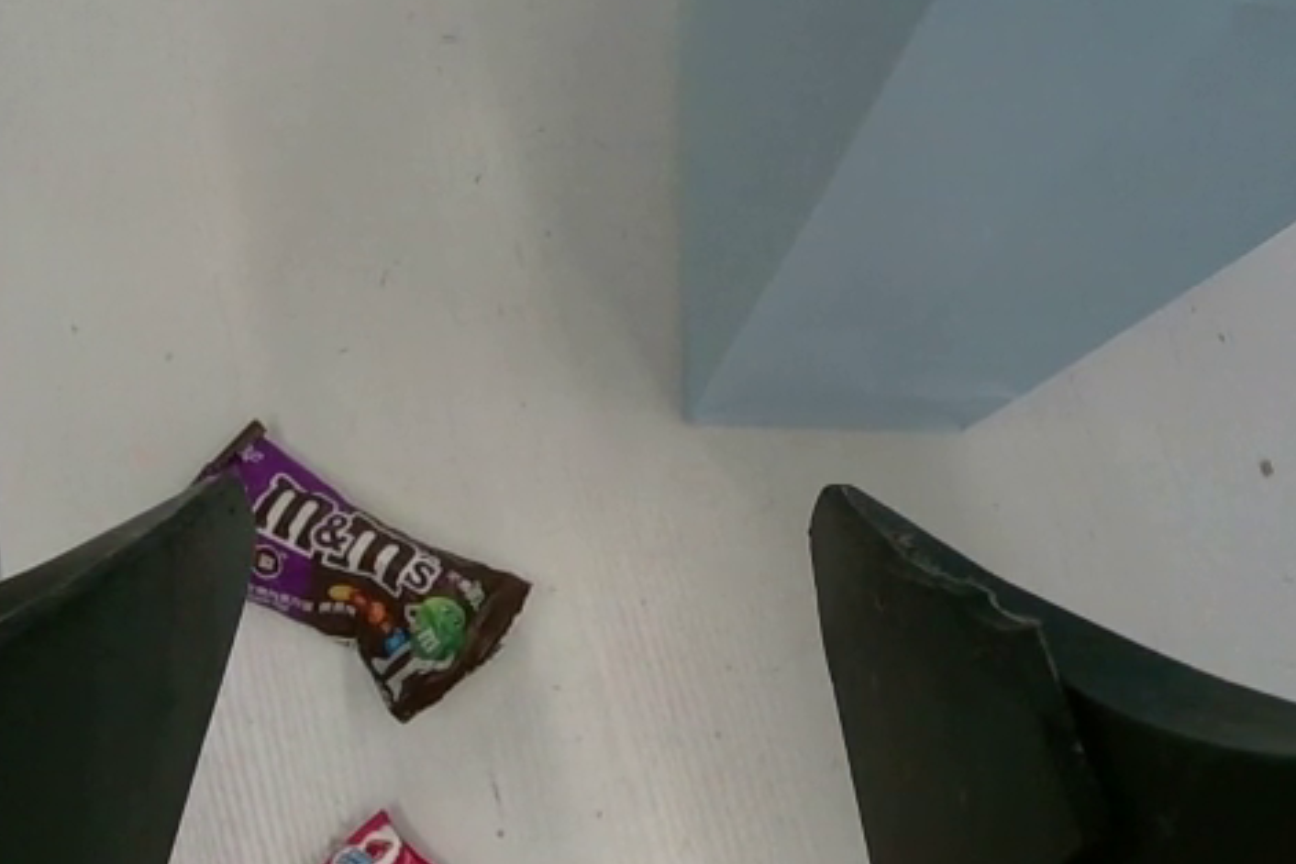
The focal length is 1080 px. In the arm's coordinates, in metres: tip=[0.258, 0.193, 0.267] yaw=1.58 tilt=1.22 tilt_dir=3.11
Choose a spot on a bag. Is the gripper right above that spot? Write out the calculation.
Bag: at (934, 182)
Where the gripper would land: (497, 651)
Offset right in the image ~ 0.089 m
Offset up in the image ~ 0.084 m
Image right, in the arm's axes = (cos(yaw), sin(yaw)) = (cos(1.58), sin(1.58)) = (-0.009, 1.000)
Image up, in the arm's axes = (-sin(yaw), cos(yaw)) = (-1.000, -0.009)
Move = offset right * image right + offset up * image up = 0.089 * (-0.009, 1.000) + 0.084 * (-1.000, -0.009) = (-0.085, 0.088) m
Goal = tip + move = (0.258, 0.193) + (-0.085, 0.088) = (0.173, 0.281) m
Distance to move = sqrt((-0.085)**2 + 0.088**2) = 0.122 m
Lined up (within 0.02 m)? 0.122 >= 0.02, so no
